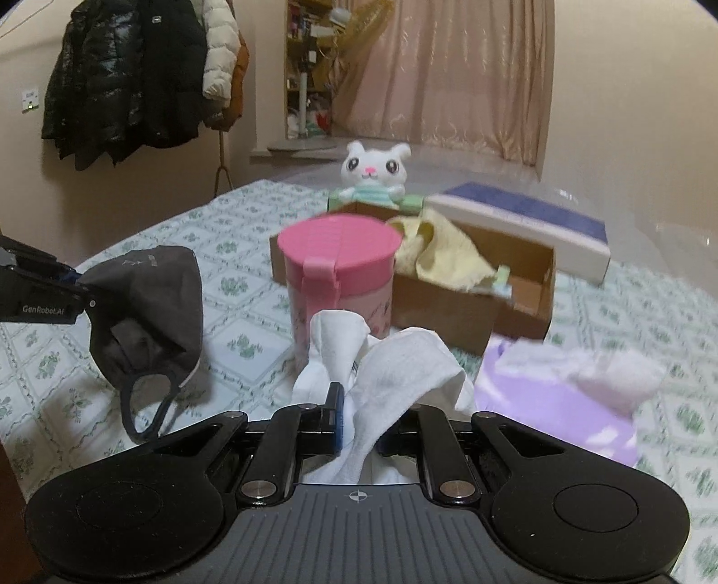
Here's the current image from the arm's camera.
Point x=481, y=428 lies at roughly 8.4 centimeters from the camera.
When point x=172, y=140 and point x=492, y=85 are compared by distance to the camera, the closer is point x=172, y=140.
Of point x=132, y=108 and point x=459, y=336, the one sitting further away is point x=132, y=108.
